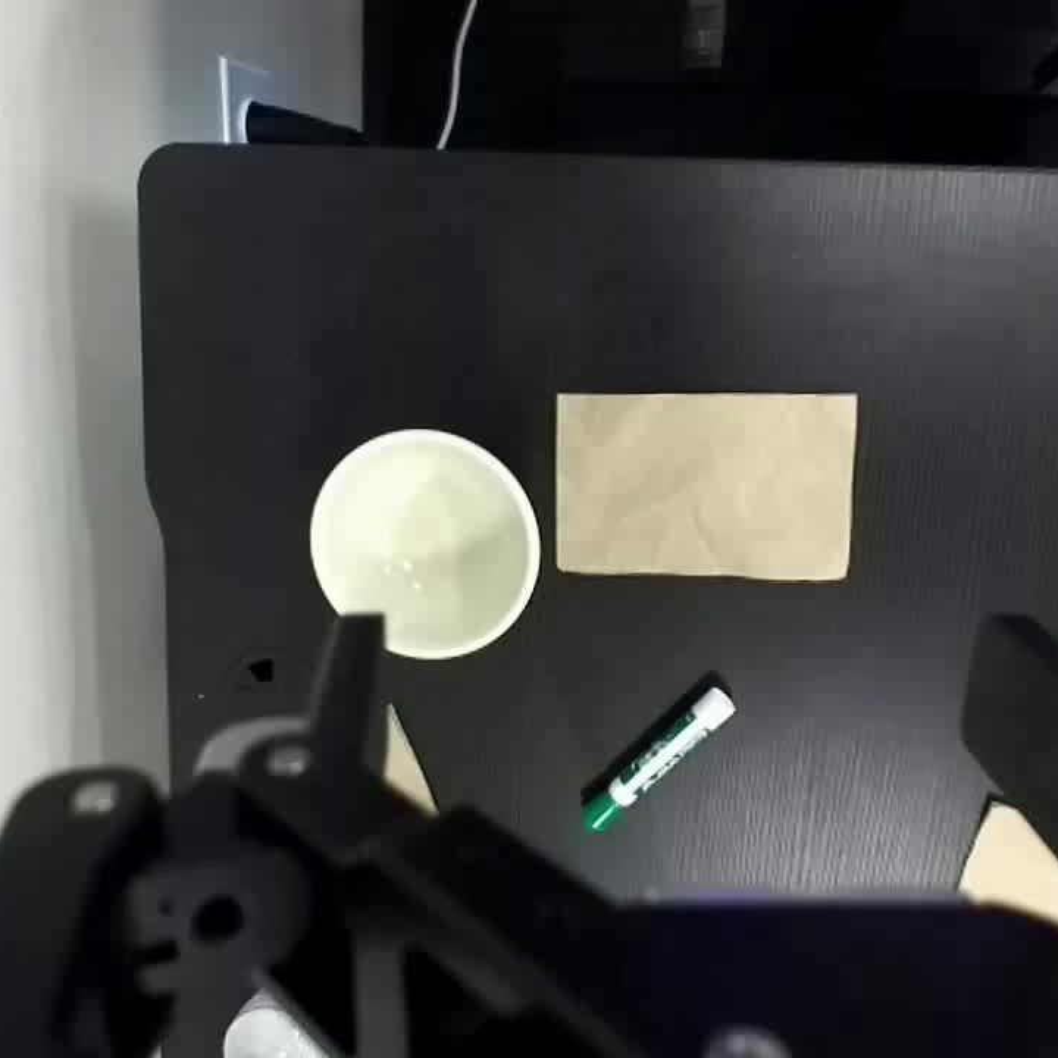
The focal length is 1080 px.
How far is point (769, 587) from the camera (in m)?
0.63
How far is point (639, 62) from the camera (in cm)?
135.2
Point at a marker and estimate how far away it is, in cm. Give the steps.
Pixel: (661, 758)
Opposite edges: (583, 824), (726, 697)
Span in the image = sqrt((726 - 583)**2 + (824 - 697)**2) = 191 px
Real span ~ 12.2 cm
Distance from the camera = focal length * real span / span in the image = 1080 * 12.2 / 191 = 69.0 cm
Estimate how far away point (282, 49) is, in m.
1.10
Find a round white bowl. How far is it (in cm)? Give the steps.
Pixel: (419, 516)
Opposite edges: (332, 471), (520, 613)
Span in the image = sqrt((520 - 332)**2 + (613 - 471)**2) = 236 px
Real span ~ 12.8 cm
Distance from the camera = focal length * real span / span in the image = 1080 * 12.8 / 236 = 58.6 cm
